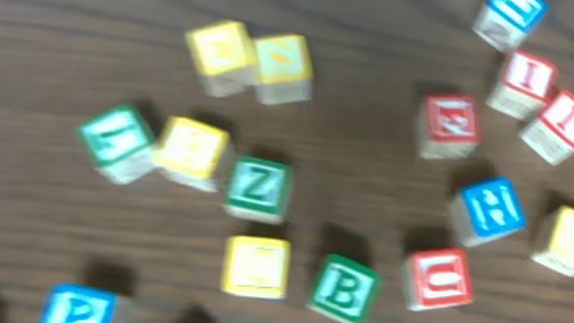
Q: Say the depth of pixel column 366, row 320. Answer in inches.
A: Roughly 11.5 inches.
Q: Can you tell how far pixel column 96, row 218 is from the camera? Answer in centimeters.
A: It's about 32.0 centimeters away.
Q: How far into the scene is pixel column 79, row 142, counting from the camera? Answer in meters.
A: Depth: 0.337 meters.
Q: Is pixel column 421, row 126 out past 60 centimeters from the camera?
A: No.
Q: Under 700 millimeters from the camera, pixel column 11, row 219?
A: Yes.
